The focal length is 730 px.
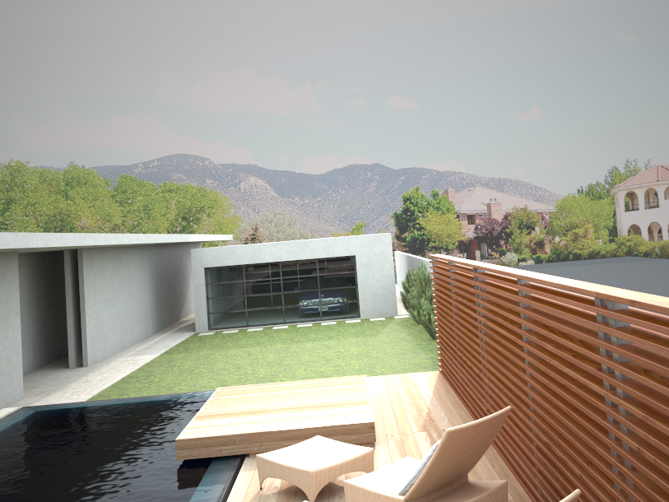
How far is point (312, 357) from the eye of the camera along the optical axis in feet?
57.0

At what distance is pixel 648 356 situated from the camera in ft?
10.8

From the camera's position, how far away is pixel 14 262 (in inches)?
592

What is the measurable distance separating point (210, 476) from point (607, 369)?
4.43 m

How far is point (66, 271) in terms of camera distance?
18927 millimetres

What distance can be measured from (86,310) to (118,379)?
322 centimetres

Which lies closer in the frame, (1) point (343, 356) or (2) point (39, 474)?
(2) point (39, 474)

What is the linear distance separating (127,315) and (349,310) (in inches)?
284

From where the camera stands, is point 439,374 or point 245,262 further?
point 245,262

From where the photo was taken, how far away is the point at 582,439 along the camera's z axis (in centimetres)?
429

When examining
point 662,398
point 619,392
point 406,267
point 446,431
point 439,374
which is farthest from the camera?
point 406,267

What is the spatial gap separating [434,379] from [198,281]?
1560 cm

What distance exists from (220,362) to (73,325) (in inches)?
164

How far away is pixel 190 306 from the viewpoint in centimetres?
3146

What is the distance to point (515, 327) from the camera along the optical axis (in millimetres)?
5720

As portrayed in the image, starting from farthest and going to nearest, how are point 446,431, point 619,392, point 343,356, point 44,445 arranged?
point 343,356
point 44,445
point 446,431
point 619,392

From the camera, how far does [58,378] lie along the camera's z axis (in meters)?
17.6

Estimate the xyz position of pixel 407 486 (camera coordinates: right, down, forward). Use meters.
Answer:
(0.52, 1.64, 5.29)

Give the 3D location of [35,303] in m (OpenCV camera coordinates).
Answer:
(-7.80, 1.34, 19.54)

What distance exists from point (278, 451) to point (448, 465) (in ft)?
6.62

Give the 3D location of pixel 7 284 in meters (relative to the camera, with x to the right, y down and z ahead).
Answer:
(-6.43, 0.64, 14.71)

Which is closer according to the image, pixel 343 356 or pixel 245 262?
pixel 343 356

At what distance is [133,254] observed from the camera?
23.4 m
